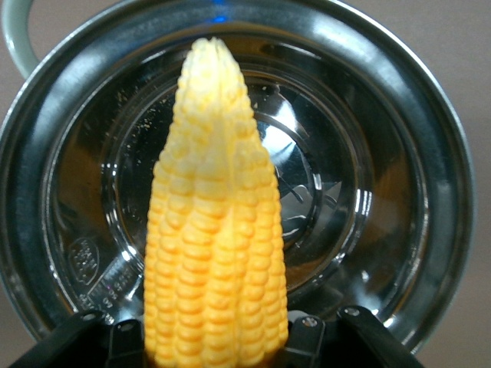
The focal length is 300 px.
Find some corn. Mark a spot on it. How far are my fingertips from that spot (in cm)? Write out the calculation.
Where the fingertips would meet: at (227, 293), depth ≈ 16.4 cm
Corn: at (215, 283), depth ≈ 8.2 cm
Forward = object depth − fingertip depth = 8.2 − 16.4 = -8.2 cm
Right of the fingertips ≈ 0.2 cm
Down from the fingertips ≈ -3.3 cm
Total distance = √(forward² + right² + down²) = √((-8.2)² + 0.2² + (-3.3)²) = 8.8 cm
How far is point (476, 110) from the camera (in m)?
0.263
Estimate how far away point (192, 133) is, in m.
0.083
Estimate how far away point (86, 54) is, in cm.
13.6
